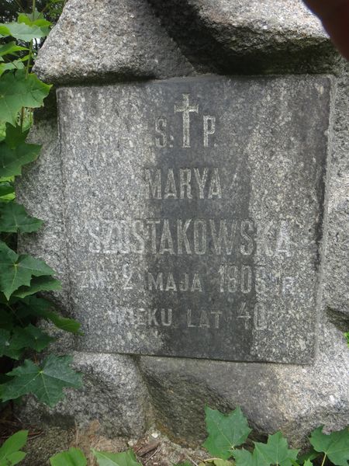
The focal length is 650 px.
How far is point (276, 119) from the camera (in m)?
1.074
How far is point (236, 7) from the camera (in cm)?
102.0
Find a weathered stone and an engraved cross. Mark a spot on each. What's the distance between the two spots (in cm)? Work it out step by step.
Weathered stone: pixel (195, 214), depth: about 112.9 cm
Engraved cross: pixel (186, 117), depth: about 109.8 cm
Gap in the image plane: about 16.3 cm
Depth gap = 112.9 - 109.8 = 3.1 cm
Distance = sqrt(gap in the image plane^2 + depth gap^2) = sqrt(16.3^2 + 3.1^2) = 16.6 cm
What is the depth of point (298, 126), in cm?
107.2
